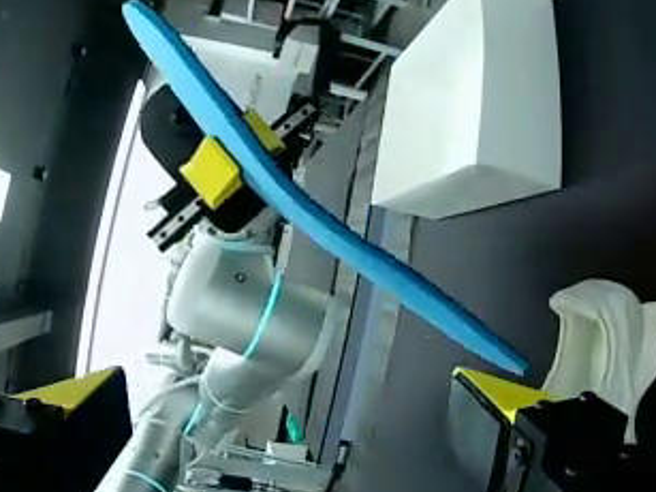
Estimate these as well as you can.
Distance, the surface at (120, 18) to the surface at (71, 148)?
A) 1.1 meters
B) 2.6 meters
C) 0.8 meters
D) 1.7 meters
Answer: D
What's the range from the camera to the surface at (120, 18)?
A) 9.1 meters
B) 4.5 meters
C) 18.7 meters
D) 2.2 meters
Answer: B
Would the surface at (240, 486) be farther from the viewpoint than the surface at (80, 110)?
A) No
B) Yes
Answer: A
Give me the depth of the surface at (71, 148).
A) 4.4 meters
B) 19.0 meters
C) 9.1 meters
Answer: A
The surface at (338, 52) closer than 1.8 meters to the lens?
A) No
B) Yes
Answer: A
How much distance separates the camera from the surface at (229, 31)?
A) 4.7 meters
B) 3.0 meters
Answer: A
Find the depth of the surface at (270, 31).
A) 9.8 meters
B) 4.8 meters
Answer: B
